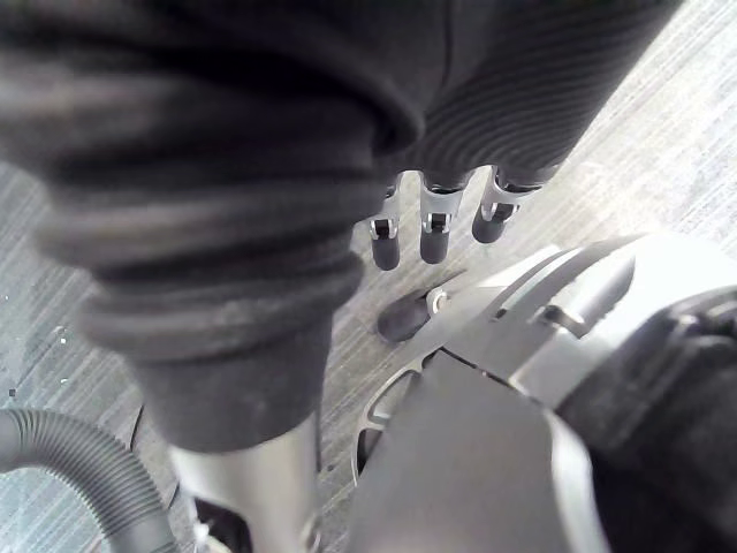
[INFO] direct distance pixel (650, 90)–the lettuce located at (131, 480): No lettuce visible.
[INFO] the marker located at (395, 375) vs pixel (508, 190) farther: Can't see any marker.
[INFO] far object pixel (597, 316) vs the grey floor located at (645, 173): The grey floor located at (645, 173).
